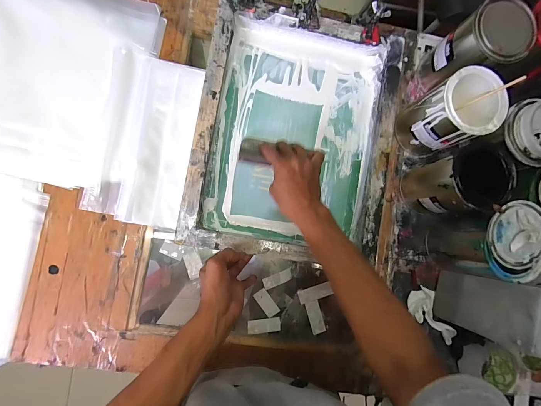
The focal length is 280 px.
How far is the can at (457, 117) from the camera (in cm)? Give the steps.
Opposite edges: (404, 150), (502, 81)
Physical span ≈ 21.8 cm
Span in pixels = √((502 − 404)² + (150 − 81)²) = 120 px
Distance = focal length × physical span ÷ span in pixels = 280 × 21.8 ÷ 120 = 50.9 cm
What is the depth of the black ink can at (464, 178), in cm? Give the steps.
Opposite edges: (399, 183), (516, 174)
Physical span ≈ 21.2 cm
Span in pixels = √((516 − 399)² + (183 − 174)²) = 117 px
Distance = focal length × physical span ÷ span in pixels = 280 × 21.2 ÷ 117 = 50.7 cm
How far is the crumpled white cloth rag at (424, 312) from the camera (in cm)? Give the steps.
Opposite edges: (420, 286), (451, 343)
Physical span ≈ 12.9 cm
Span in pixels = √((451 − 420)² + (343 − 286)²) = 65 px
Distance = focal length × physical span ÷ span in pixels = 280 × 12.9 ÷ 65 = 55.6 cm
